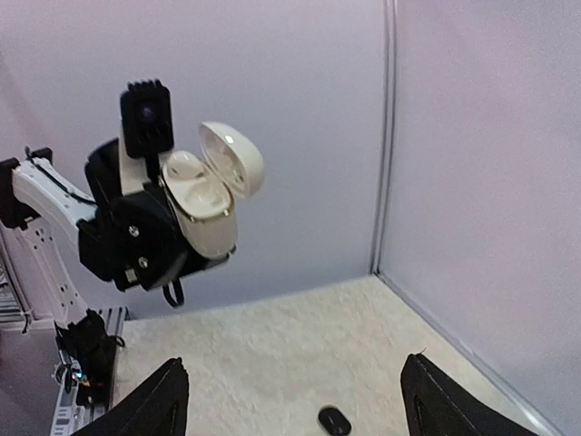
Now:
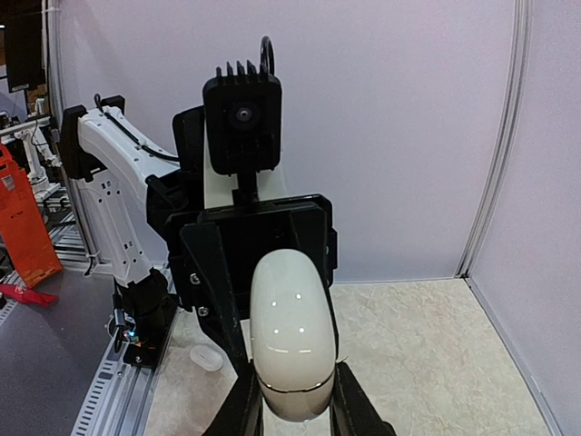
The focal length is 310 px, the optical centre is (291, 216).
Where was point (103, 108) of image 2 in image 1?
[33, 160]
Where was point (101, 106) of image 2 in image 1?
[31, 158]
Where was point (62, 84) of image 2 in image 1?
out of view
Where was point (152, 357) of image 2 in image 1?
[102, 395]
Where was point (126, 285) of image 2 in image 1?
[66, 327]
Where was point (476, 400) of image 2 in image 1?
hidden
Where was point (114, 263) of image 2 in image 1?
[53, 306]
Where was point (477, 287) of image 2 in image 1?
[390, 279]
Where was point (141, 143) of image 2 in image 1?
[69, 191]
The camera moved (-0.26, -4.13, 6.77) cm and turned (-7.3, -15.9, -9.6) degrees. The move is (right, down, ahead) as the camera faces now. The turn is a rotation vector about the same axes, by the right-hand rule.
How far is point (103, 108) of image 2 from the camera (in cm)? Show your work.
In image 1: (33, 160)
Lens distortion: too large to triangulate
Depth by eye ~ 35.6 cm
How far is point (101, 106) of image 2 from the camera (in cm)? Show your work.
In image 1: (31, 158)
Lens distortion: too large to triangulate
Depth by eye ~ 36.3 cm
